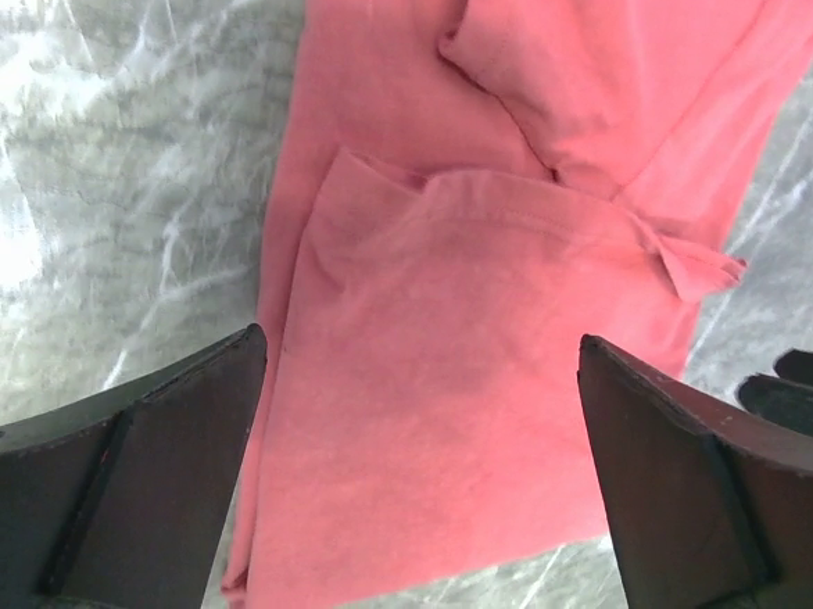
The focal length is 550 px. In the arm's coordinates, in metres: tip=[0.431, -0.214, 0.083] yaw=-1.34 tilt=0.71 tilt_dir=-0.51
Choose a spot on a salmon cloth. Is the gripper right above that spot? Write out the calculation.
Salmon cloth: at (529, 126)
Spot straight below the gripper: (352, 282)
Gap right in the image ≈ 0.072 m
Gap up in the image ≈ 0.049 m
Image right, in the arm's axes = (cos(yaw), sin(yaw)) = (cos(-1.34), sin(-1.34)) = (0.229, -0.973)
Image up, in the arm's axes = (-sin(yaw), cos(yaw)) = (0.973, 0.229)
Move = gap right × image right + gap up × image up = 0.072 × (0.229, -0.973) + 0.049 × (0.973, 0.229) = (0.064, -0.059) m
Target = tip + move = (0.431, -0.214) + (0.064, -0.059) = (0.495, -0.273) m
Distance to move = √(0.064² + (-0.059)²) = 0.087 m
Lined up (within 0.02 m)? 0.087 ≥ 0.02, so no
